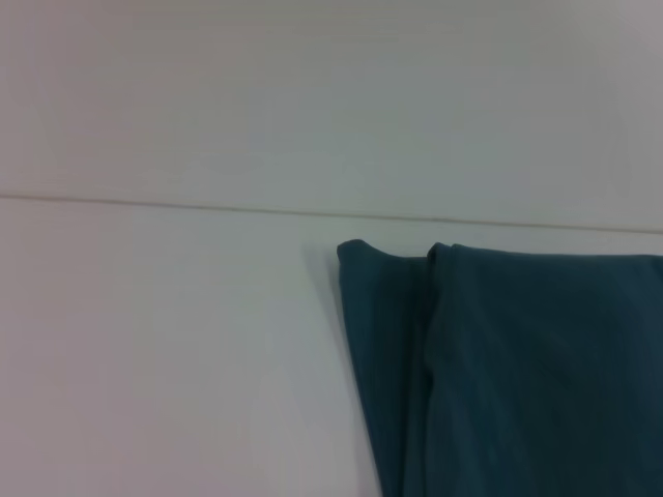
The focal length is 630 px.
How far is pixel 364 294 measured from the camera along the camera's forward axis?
0.28m

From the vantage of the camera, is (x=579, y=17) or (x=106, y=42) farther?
(x=579, y=17)

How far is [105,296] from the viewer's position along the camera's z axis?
0.25m

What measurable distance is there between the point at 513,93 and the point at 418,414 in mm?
275

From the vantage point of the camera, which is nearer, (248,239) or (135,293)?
(135,293)

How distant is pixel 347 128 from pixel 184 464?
0.715 ft

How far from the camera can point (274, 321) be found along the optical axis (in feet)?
0.86

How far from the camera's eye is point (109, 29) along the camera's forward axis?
0.39m

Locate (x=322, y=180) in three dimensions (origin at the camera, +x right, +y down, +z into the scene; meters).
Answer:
(-0.001, -0.038, 0.331)

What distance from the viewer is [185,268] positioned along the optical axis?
27.2 centimetres

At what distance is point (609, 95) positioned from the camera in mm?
464

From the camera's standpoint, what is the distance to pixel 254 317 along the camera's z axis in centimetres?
26.2

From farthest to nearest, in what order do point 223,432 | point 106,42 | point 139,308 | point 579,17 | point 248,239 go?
point 579,17, point 106,42, point 248,239, point 139,308, point 223,432

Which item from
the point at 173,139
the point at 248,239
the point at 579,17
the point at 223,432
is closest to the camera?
the point at 223,432

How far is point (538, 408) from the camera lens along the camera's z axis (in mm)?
258

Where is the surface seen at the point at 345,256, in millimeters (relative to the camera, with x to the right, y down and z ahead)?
(10, 2, 294)

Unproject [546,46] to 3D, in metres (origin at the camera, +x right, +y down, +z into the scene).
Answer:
(0.173, -0.162, 0.499)

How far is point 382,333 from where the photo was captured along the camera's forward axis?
0.875ft

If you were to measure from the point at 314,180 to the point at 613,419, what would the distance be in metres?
0.18

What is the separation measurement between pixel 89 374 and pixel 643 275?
0.27 metres

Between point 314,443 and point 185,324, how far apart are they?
70 mm

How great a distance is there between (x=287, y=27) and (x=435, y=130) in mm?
132
